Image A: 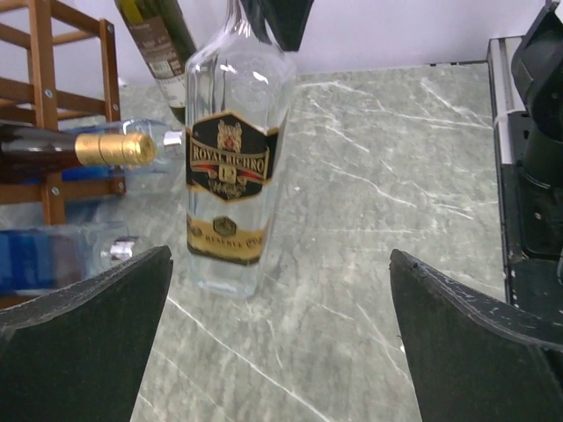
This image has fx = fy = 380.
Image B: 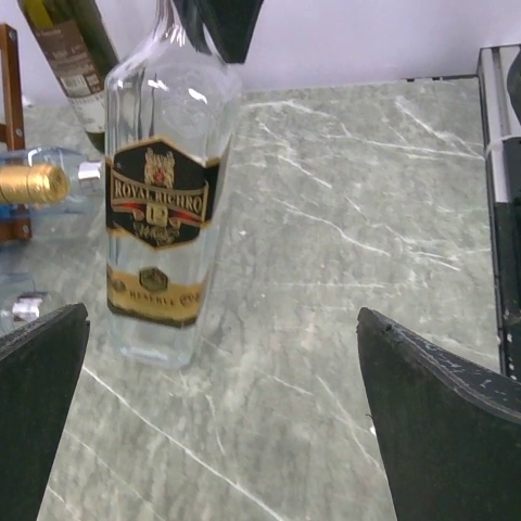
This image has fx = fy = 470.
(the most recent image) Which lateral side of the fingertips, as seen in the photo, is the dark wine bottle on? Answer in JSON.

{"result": "left"}

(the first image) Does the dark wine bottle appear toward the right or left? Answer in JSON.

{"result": "left"}

